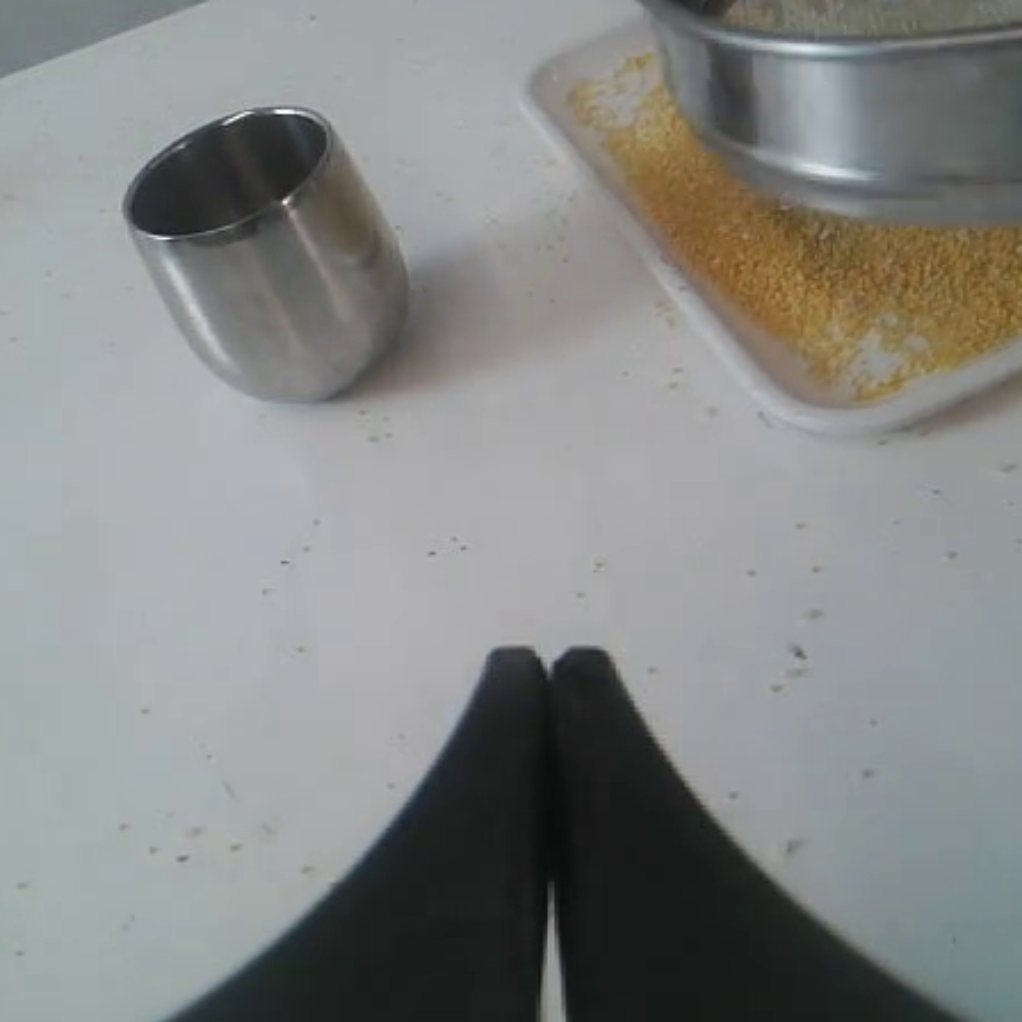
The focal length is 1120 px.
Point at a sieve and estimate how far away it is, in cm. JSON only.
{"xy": [959, 94], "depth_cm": 23.9}
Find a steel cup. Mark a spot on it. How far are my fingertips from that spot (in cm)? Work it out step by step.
Where the fingertips would meet: pixel (549, 730), depth ≈ 12.0 cm
Steel cup: pixel (268, 249), depth ≈ 32.0 cm
Ahead = object depth - fingertip depth = 32.0 - 12.0 = 20.0 cm
Right of the fingertips ≈ -7.7 cm
Down from the fingertips ≈ -8.4 cm
Straight-line distance = sqrt(ahead^2 + right^2 + down^2) = sqrt(20.0^2 + (-7.7)^2 + (-8.4)^2) = 23.0 cm
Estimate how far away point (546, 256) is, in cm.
39.4
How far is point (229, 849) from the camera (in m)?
0.266
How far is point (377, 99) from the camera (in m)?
0.509
